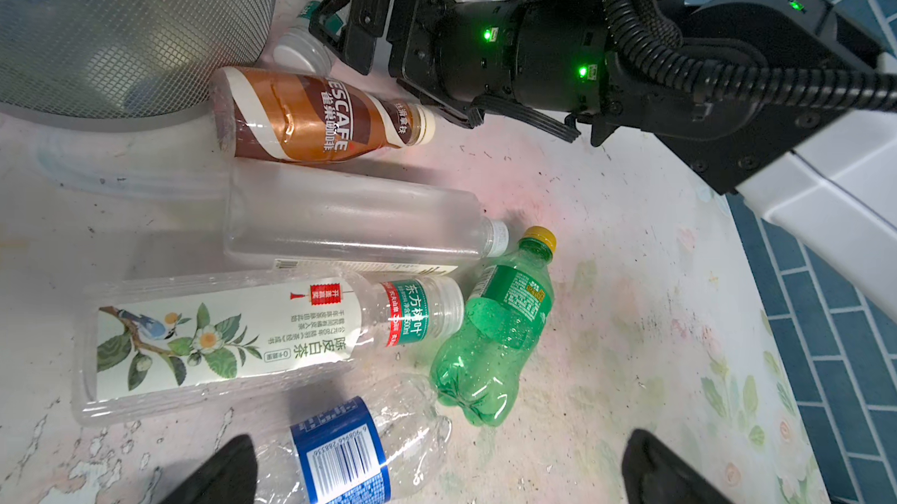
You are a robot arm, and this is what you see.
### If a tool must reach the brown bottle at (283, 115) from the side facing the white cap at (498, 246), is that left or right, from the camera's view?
right

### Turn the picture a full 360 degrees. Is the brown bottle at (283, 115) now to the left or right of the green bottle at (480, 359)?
left

